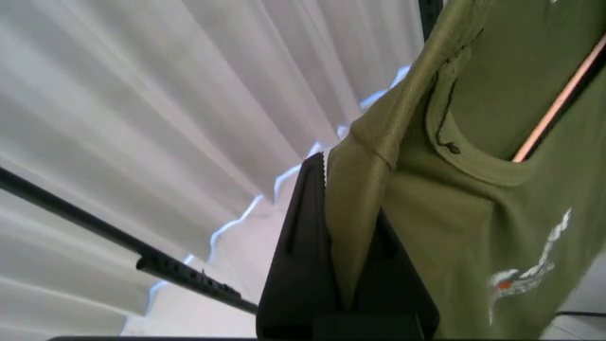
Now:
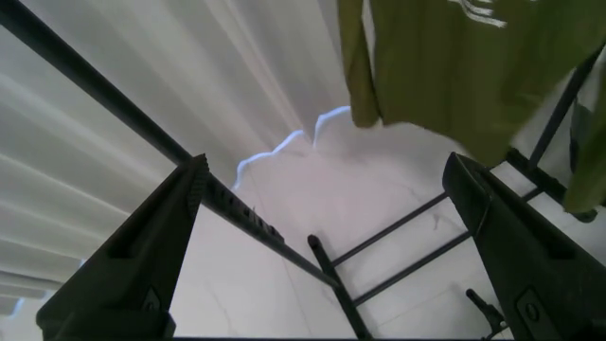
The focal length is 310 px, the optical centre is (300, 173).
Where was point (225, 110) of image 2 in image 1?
[188, 191]
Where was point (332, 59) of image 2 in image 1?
[273, 129]
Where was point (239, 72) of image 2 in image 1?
[193, 157]
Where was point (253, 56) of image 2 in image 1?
[202, 141]
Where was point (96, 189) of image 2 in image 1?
[75, 288]
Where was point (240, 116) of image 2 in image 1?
[203, 194]
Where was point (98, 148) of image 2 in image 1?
[75, 248]
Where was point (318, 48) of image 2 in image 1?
[259, 124]
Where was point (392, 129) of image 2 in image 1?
hidden
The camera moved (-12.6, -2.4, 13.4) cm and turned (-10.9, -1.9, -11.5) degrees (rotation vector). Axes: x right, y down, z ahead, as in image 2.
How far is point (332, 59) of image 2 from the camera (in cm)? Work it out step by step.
In image 1: (273, 129)
Lens distortion: small
Without the rotation = (273, 129) rotated by (10.9, 1.9, 11.5) degrees = (298, 63)
Parallax in x = 298 − 332 = -34 px
Pixels from centre = 298 − 300 = -2 px
Depth = (focal length × move right − pixels from centre × move ahead) / parallax = (310 × (-12.6) − (-2) × 13.4) / (-34) = (-3906 − (-26.8)) / (-34) = -3879.2 / (-34) = 114.1 cm
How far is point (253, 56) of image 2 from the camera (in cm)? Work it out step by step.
In image 1: (202, 141)
Lens distortion: small
Without the rotation = (202, 141) rotated by (10.9, 1.9, 11.5) degrees = (224, 62)
Parallax in x = 224 − 253 = -29 px
Pixels from centre = 224 − 300 = -76 px
Depth = (focal length × move right − pixels from centre × move ahead) / parallax = (310 × (-12.6) − (-76) × 13.4) / (-29) = (-3906 − (-1018.4)) / (-29) = -2887.6 / (-29) = 99.6 cm
